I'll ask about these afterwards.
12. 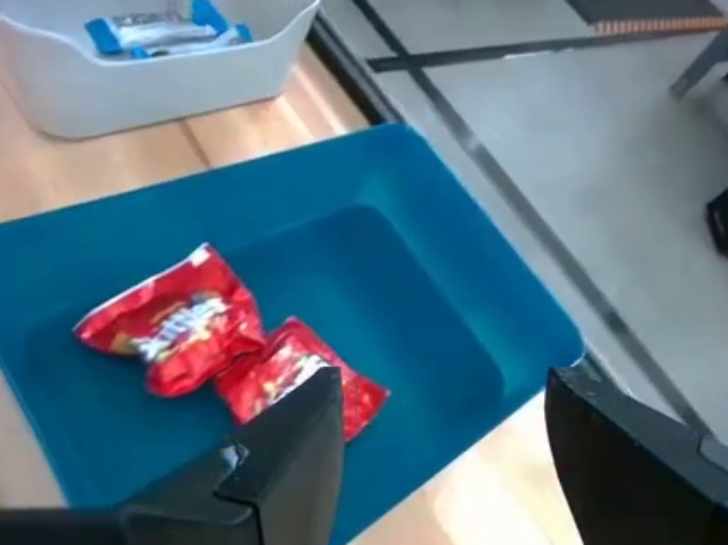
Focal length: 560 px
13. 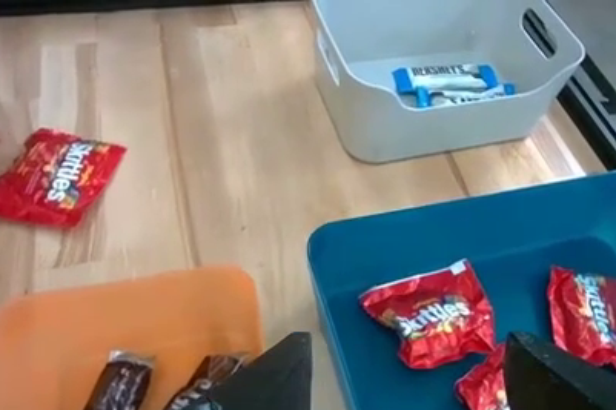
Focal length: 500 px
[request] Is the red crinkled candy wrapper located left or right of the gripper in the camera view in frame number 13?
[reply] Right
